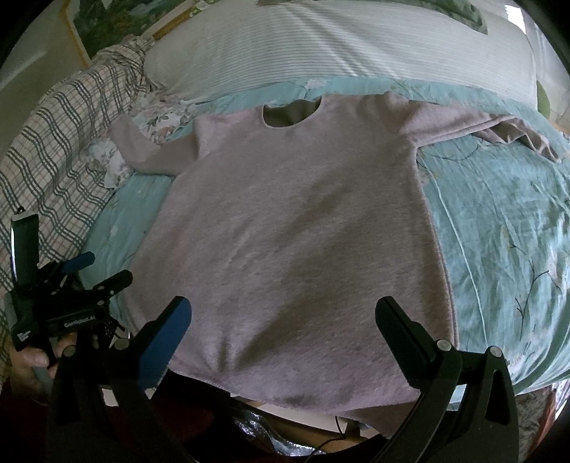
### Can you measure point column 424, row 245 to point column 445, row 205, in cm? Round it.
About 8 centimetres

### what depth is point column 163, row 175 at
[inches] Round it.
About 19 inches

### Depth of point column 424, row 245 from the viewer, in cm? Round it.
About 18 centimetres

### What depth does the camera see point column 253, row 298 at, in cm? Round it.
About 23 centimetres

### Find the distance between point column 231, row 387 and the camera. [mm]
About 198 millimetres

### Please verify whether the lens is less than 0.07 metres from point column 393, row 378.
No

